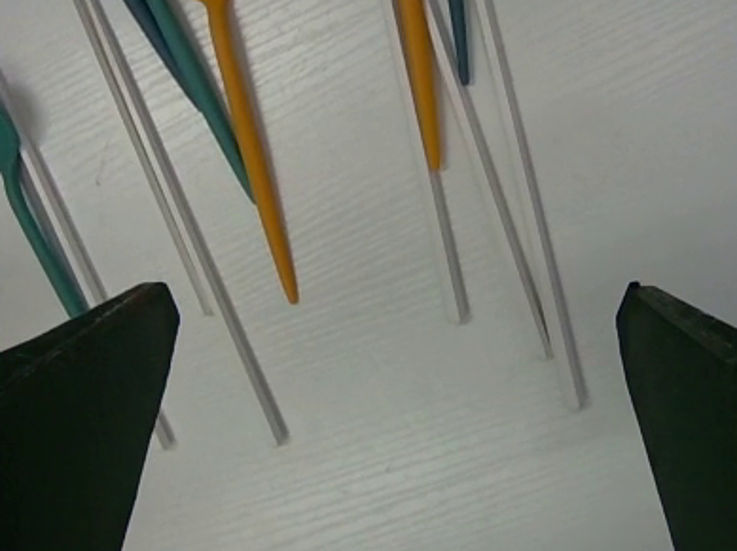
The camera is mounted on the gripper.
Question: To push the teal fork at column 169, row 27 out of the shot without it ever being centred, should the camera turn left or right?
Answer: Right

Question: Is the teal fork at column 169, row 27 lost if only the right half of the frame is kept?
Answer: Yes

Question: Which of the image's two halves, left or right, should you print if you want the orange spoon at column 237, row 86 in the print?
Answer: Left

